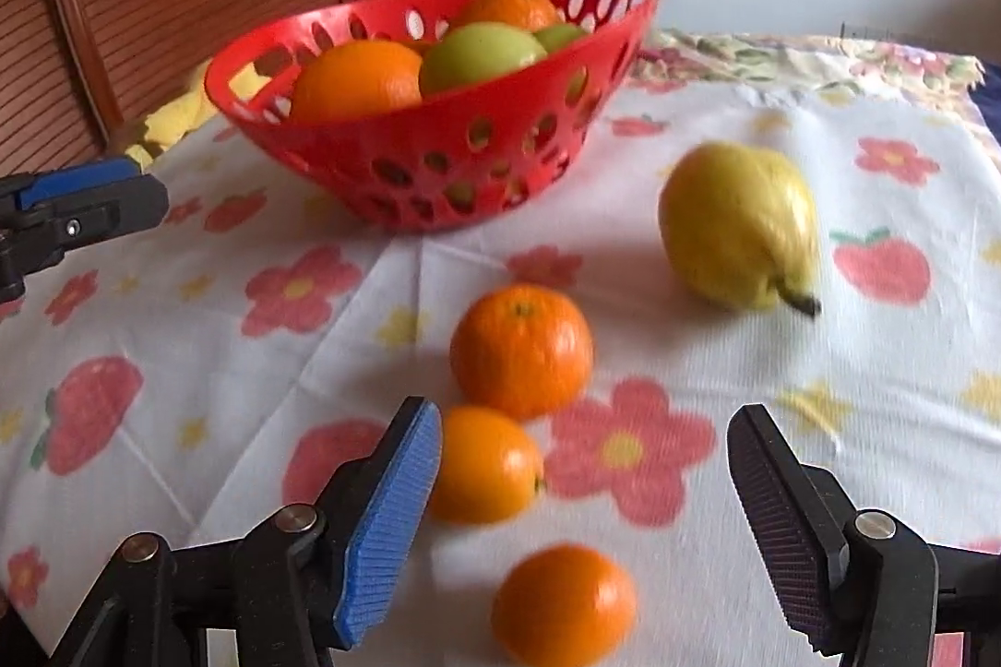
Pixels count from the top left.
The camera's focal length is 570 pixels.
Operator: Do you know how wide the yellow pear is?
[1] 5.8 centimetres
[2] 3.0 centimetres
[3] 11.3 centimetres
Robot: [1] 5.8 centimetres
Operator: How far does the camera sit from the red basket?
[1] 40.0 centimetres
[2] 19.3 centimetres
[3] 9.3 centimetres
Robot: [2] 19.3 centimetres
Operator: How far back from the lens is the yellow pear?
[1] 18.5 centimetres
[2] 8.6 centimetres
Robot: [1] 18.5 centimetres
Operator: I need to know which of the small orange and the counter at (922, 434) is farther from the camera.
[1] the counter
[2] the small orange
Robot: [1] the counter
